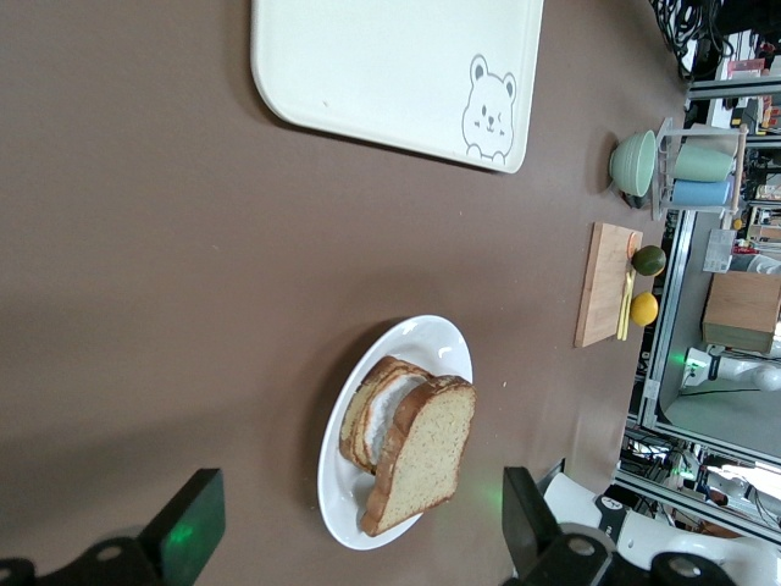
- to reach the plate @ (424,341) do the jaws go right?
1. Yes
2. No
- 1
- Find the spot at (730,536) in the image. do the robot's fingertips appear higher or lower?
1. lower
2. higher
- 2
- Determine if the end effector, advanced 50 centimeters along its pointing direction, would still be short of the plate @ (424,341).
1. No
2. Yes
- 1
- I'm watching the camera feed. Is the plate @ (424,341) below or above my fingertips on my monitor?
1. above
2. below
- 1
